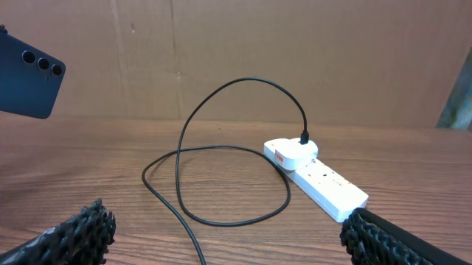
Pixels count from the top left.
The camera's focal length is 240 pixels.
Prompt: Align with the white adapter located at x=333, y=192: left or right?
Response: To line up with the white adapter located at x=333, y=192, the gripper must shift right.

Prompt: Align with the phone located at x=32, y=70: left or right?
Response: To line up with the phone located at x=32, y=70, the gripper must shift left.

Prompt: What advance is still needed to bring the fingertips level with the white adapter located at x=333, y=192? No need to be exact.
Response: Depth-wise, along the approach, the white adapter located at x=333, y=192 lies in front of the fingers by 21 centimeters.

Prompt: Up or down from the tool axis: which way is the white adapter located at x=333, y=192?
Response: In the tool frame, the vertical direction toward the white adapter located at x=333, y=192 is down.

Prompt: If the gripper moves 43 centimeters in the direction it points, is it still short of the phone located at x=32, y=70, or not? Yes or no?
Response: No

